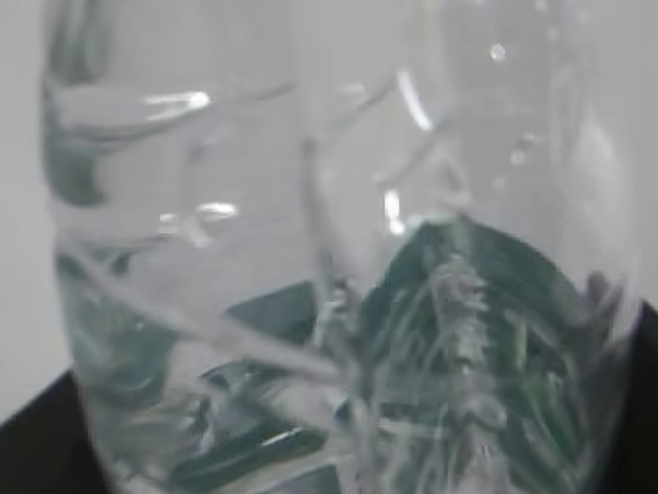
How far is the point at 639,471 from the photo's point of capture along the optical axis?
0.095 metres

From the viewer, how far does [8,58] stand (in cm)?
31.5

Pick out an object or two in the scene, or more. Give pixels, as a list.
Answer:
- clear ribbed bottle (338, 223)

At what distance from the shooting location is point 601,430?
4.20 inches

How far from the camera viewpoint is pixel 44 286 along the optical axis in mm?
331

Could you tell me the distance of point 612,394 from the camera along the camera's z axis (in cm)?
10.2

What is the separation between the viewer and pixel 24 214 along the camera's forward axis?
12.61 inches
